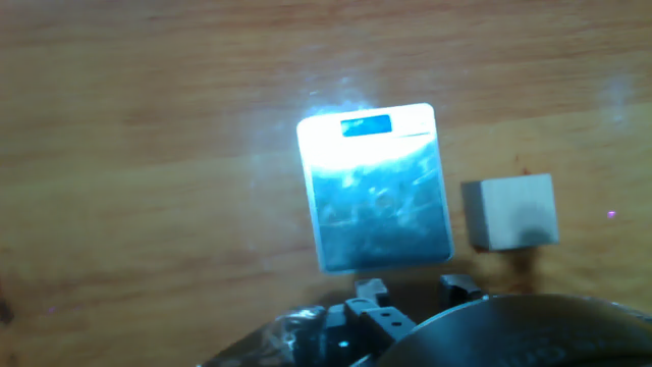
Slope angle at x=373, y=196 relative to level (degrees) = 1 deg
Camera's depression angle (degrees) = 88 deg
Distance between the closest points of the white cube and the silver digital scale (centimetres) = 1.2 cm
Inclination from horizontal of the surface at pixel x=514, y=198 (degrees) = 0 deg
